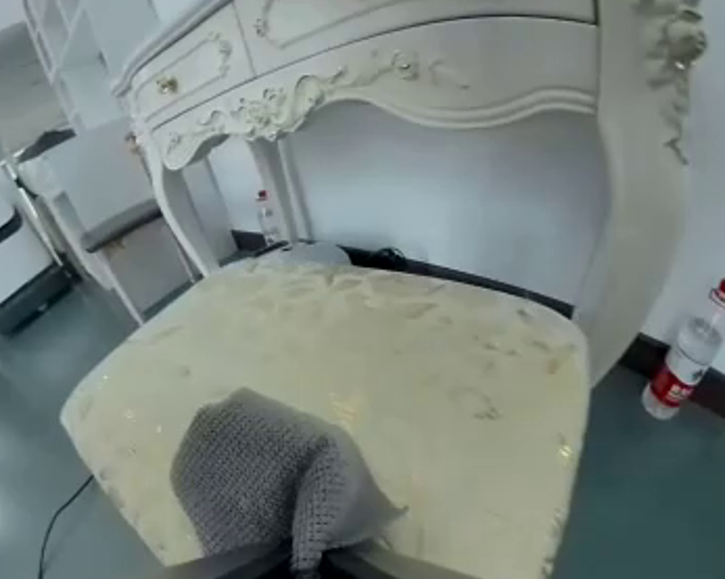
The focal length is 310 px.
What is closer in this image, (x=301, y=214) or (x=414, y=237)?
(x=414, y=237)

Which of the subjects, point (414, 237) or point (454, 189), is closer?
point (454, 189)

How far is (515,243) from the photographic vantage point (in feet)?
2.541

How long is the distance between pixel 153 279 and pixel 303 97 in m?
1.207

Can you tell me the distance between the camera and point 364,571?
0.219ft

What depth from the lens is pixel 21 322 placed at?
55.66 inches

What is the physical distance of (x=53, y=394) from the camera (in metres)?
0.813

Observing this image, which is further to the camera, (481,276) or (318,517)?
(481,276)

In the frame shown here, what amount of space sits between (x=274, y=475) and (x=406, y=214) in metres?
0.896

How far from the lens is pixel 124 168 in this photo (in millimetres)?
1023

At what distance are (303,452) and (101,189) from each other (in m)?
1.365

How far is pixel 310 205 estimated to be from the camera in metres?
1.132

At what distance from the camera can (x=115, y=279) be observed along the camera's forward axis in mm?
782

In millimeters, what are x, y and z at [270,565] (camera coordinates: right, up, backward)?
(-25, -78, -65)

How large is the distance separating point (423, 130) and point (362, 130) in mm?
176

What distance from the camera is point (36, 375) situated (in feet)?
3.094

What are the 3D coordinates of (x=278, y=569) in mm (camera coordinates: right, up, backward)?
(-23, -81, -66)

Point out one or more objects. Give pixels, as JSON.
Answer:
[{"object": "red-labelled bottle", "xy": [688, 352]}]
